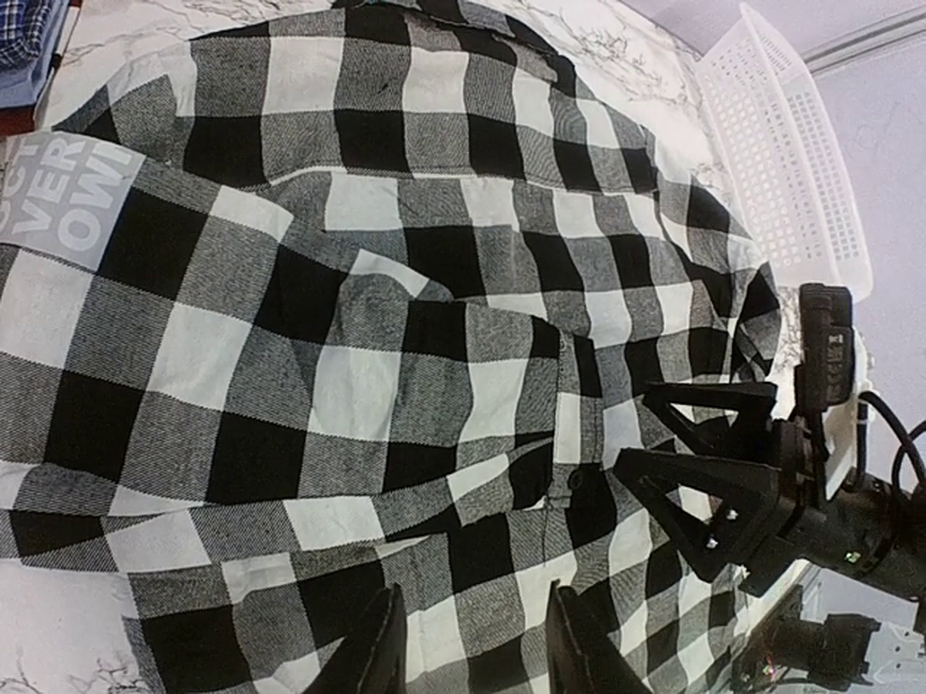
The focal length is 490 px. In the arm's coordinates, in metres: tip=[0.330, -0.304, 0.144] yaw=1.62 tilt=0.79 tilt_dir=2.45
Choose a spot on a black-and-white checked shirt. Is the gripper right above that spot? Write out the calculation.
Black-and-white checked shirt: at (352, 282)
Spot straight below the gripper: (322, 518)
Error right in the picture ~ 0.015 m
Error up in the picture ~ 0.101 m
Picture right, in the arm's axes = (cos(yaw), sin(yaw)) = (cos(1.62), sin(1.62)) = (-0.049, 0.999)
Picture up, in the arm's axes = (-sin(yaw), cos(yaw)) = (-0.999, -0.049)
Move = error right * picture right + error up * picture up = 0.015 * (-0.049, 0.999) + 0.101 * (-0.999, -0.049) = (-0.102, 0.010) m
Target = tip + move = (0.330, -0.304) + (-0.102, 0.010) = (0.228, -0.294) m
Length of the move = sqrt((-0.102)**2 + 0.010**2) = 0.102 m
Lined up (within 0.02 m)? 0.102 >= 0.02, so no
